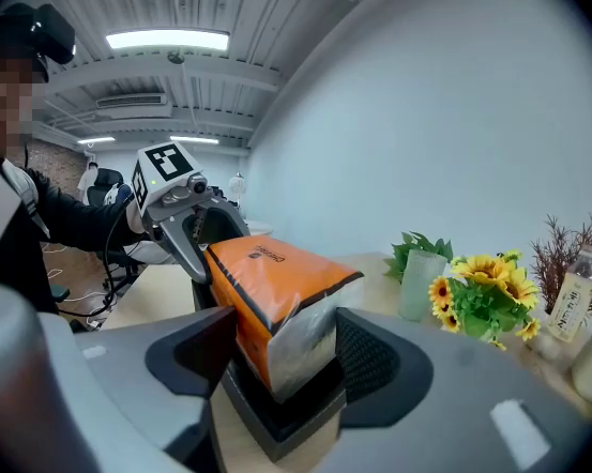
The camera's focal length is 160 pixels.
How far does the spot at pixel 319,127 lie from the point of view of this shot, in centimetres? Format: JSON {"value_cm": 132.4}
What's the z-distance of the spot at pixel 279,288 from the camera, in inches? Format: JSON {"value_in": 3.8}
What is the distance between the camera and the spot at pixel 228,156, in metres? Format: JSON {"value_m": 4.310}
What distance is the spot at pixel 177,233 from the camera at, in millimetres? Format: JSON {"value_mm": 163}
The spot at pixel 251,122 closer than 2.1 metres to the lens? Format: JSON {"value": false}
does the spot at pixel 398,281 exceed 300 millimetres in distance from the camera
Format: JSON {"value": true}
